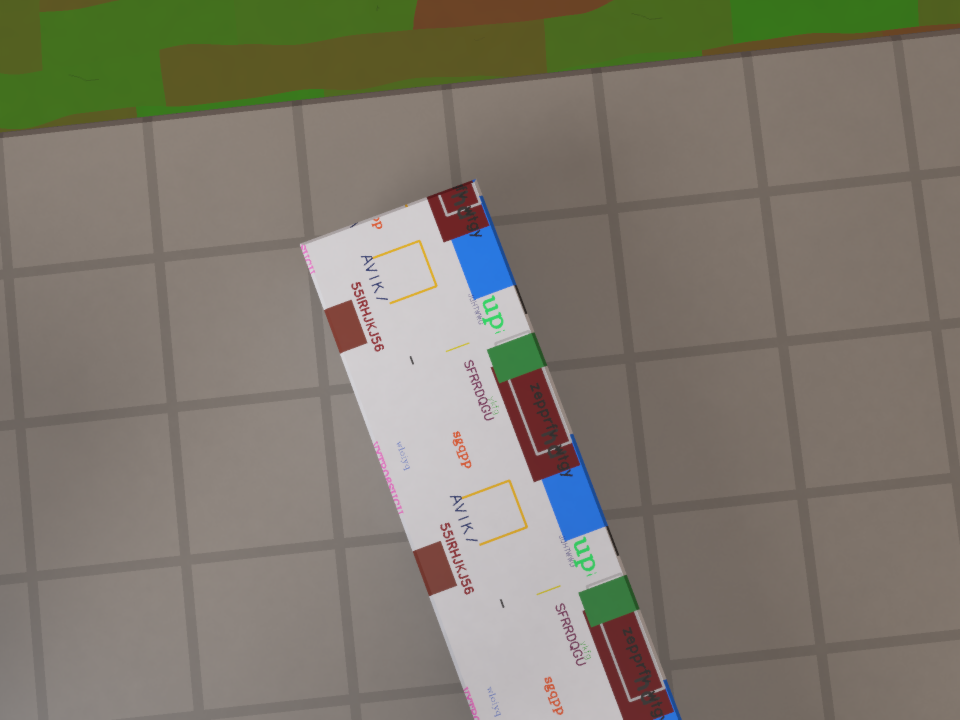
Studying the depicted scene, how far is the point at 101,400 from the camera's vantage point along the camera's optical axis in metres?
0.60

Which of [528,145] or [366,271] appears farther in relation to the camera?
[528,145]

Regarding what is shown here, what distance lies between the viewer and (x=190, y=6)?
153.4 cm

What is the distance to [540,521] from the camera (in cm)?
55.2

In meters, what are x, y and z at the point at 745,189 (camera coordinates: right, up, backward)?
(0.065, 0.042, -0.600)

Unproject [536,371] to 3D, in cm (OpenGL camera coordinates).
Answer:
(1.3, -0.3, -55.7)

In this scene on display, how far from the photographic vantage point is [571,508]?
21.74 inches

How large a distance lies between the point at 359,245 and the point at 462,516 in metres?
0.07

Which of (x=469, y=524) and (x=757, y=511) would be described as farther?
(x=757, y=511)

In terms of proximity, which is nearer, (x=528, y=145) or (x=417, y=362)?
(x=417, y=362)

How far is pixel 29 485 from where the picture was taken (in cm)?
59.3

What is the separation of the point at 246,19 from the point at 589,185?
3.155 ft

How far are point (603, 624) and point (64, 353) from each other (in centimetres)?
15.0

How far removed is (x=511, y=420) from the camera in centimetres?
55.5

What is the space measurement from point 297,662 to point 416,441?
6.8cm

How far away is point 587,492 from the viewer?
553 millimetres

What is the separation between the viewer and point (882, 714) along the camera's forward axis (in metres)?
0.58

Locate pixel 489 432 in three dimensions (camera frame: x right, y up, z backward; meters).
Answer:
(0.002, -0.016, -0.555)

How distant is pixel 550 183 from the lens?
60.1 centimetres

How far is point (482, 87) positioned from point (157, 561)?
14.0cm
